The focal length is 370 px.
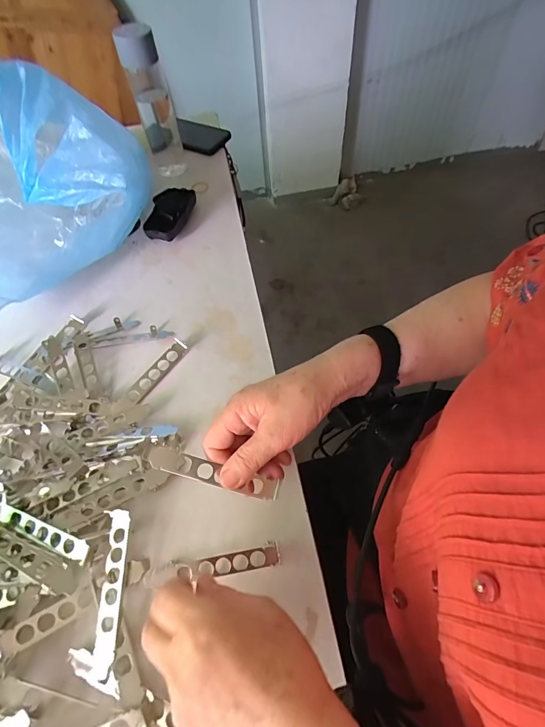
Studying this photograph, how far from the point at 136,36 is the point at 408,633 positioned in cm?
72.8

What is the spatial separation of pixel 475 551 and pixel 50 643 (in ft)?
1.105

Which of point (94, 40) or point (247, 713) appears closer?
point (247, 713)

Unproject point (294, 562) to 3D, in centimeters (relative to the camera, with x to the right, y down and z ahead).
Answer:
(2.0, 17.9, 32.9)

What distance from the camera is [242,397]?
0.315 metres

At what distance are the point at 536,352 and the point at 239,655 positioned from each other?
234 millimetres

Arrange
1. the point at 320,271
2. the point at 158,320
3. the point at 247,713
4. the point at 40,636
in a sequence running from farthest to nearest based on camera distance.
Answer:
1. the point at 320,271
2. the point at 158,320
3. the point at 40,636
4. the point at 247,713

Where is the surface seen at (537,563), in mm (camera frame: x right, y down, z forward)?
(122, 92, 168)

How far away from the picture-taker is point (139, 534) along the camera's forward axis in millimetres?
345

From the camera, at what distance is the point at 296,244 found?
1484 millimetres

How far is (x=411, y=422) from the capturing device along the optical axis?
1.239ft

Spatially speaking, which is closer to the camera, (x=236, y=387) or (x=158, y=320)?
(x=236, y=387)

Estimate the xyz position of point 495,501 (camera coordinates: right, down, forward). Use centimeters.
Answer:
(11.5, 7.1, 18.9)

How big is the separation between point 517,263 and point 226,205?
1.380ft

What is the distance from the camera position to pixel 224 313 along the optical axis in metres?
0.489

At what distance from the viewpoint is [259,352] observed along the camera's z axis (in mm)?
446

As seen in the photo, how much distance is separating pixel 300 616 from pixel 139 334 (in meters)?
0.355

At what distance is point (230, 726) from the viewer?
0.639 ft

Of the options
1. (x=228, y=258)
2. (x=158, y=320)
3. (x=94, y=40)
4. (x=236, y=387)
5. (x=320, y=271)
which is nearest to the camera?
(x=236, y=387)

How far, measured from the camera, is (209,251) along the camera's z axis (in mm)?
550

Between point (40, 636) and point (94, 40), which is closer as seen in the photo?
point (40, 636)

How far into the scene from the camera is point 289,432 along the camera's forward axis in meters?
0.295

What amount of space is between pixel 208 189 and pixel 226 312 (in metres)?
0.290
